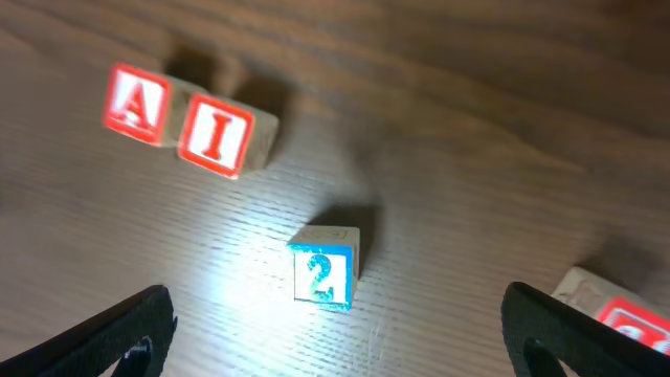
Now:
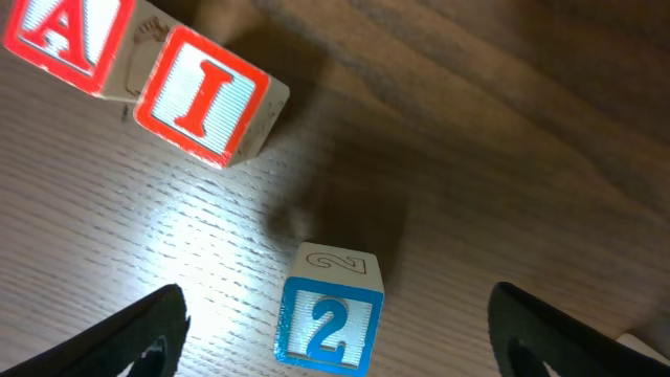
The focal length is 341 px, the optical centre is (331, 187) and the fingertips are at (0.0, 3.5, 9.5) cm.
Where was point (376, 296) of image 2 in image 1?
[347, 250]
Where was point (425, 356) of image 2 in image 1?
[412, 303]
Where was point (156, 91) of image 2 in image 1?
[189, 136]
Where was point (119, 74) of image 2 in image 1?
[167, 130]
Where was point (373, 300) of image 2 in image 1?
[345, 253]
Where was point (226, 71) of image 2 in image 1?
[227, 116]
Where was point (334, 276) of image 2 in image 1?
[319, 242]
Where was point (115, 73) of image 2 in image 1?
[165, 130]
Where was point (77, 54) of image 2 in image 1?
[143, 122]
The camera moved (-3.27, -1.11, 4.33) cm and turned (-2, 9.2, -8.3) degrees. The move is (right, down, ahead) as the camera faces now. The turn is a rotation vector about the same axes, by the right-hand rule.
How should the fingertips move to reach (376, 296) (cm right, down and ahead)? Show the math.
Same point in image 1: (347, 250)
Lens distortion: small
Without the rotation = (347, 250) rotated by (2, -9.2, 8.3) degrees = (284, 236)
Shift in x = 284 - 376 = -92 px
Pixels from centre = 284 - 331 = -47 px
Depth = (focal length * move right - pixels from centre * move ahead) / shift = (341 * (-3.27) - (-47) * 4.33) / (-92) = (-1115.07 - (-203.51)) / (-92) = -911.56 / (-92) = 9.9 cm
Right of the camera = (x - centre x) * depth / focal length = (376 - 331) * 9.9 / 341 = 1.3 cm
Down from the camera = (y - centre y) * depth / focal length = (296 - 187) * 9.9 / 341 = 3.2 cm
Offset = (right, down, depth) - fingertips = (1.3, 3.2, 9.9) - (0.0, 3.5, 9.5) = (1.3, -0.3, 0.4) cm
Would the fingertips close on that exact spot? maybe
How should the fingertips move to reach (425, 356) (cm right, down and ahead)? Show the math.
Same point in image 1: (412, 303)
Lens distortion: small
Without the rotation = (412, 303) rotated by (2, -9.2, 8.3) degrees = (339, 294)
Shift in x = 339 - 425 = -86 px
Pixels from centre = 339 - 331 = 8 px
Depth = (focal length * move right - pixels from centre * move ahead) / shift = (341 * (-3.27) - 8 * 4.33) / (-86) = (-1115.07 - 34.64) / (-86) = -1149.71 / (-86) = 13.4 cm
Right of the camera = (x - centre x) * depth / focal length = (425 - 331) * 13.4 / 341 = 3.7 cm
Down from the camera = (y - centre y) * depth / focal length = (356 - 187) * 13.4 / 341 = 6.6 cm
Offset = (right, down, depth) - fingertips = (3.7, 6.6, 13.4) - (0.0, 3.5, 9.5) = (3.7, 3.1, 3.9) cm
Would the fingertips close on that exact spot? no
